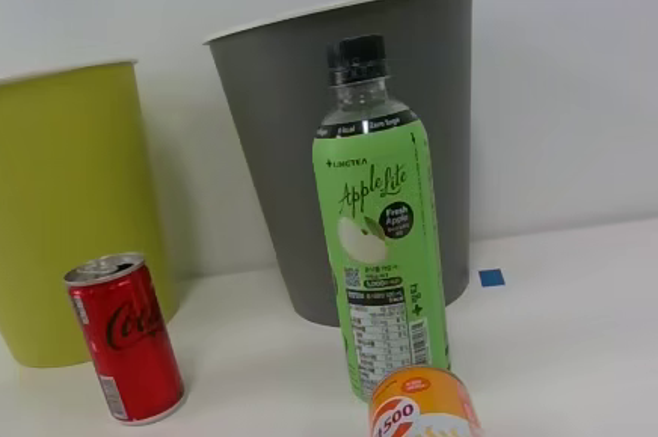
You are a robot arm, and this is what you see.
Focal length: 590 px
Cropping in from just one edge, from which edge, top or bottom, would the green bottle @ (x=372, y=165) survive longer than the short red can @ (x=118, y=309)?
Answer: bottom
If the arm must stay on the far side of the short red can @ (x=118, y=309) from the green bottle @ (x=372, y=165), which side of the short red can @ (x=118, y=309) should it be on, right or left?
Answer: left
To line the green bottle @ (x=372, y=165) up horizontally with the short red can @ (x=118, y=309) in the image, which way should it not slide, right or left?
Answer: right
